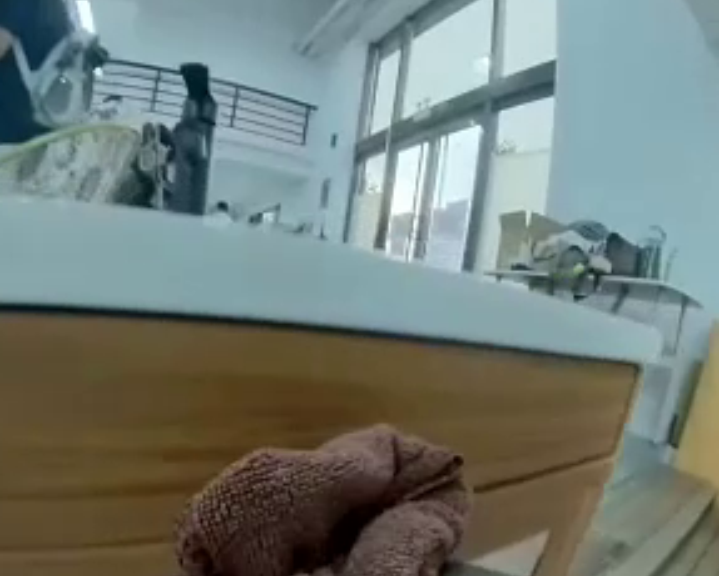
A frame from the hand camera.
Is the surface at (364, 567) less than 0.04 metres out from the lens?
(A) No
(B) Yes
(A)
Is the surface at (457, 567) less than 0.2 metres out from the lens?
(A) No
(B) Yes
(B)
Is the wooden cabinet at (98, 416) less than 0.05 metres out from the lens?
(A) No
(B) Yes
(A)
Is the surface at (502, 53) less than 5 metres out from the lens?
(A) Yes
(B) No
(A)
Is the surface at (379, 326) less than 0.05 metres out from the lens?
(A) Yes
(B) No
(B)
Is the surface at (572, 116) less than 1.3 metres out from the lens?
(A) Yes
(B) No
(B)
